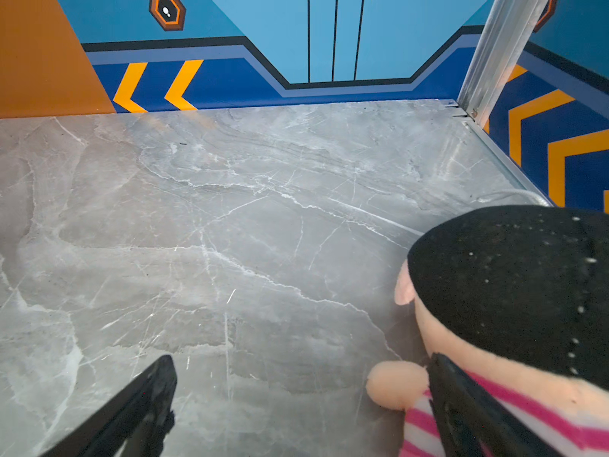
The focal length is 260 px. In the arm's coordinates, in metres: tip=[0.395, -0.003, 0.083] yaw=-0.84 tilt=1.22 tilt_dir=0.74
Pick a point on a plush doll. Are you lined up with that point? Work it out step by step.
Plush doll: pixel (538, 296)
Where the gripper would land, going straight down: (303, 408)
Offset right in the picture ≈ 0.095 m
Offset up in the picture ≈ 0.020 m
Picture right, in the arm's axes = (cos(yaw), sin(yaw)) = (cos(-0.84), sin(-0.84)) = (0.667, -0.745)
Picture up, in the arm's axes = (-sin(yaw), cos(yaw)) = (0.745, 0.667)
Move = offset right × picture right + offset up × picture up = 0.095 × (0.667, -0.745) + 0.020 × (0.745, 0.667) = (0.078, -0.057) m
Target = tip + move = (0.395, -0.003) + (0.078, -0.057) = (0.473, -0.060) m
Length of the move = √(0.078² + (-0.057)²) = 0.097 m
Lined up (within 0.02 m)? 0.097 ≥ 0.02, so no
